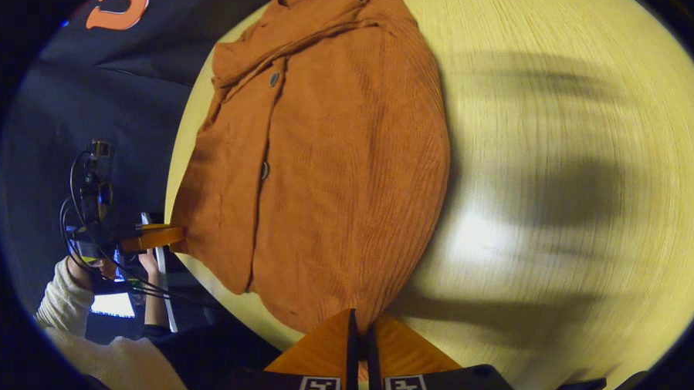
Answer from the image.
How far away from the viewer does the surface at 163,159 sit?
~984 millimeters
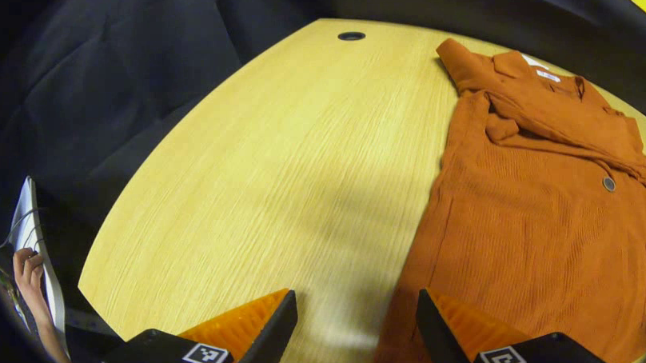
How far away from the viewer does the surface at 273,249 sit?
~211 millimeters
